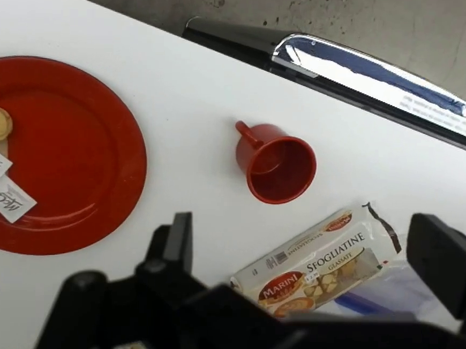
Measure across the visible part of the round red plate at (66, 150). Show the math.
True span ≈ 25.6 cm
Edge pixels: (26, 253), (36, 57)
Apparent span = √((36 − 26)² + (253 − 57)²) = 196 px
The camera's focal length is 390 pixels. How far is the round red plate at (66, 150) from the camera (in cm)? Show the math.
Depth = focal length × true span / apparent span = 390 × 25.6 / 196 = 50.9 cm
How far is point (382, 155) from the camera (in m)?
0.61
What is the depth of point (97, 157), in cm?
50.6
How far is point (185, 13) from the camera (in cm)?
126.0
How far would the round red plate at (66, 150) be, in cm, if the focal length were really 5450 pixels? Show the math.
Depth = focal length × true span / apparent span = 5450 × 25.6 / 196 = 711.8 cm
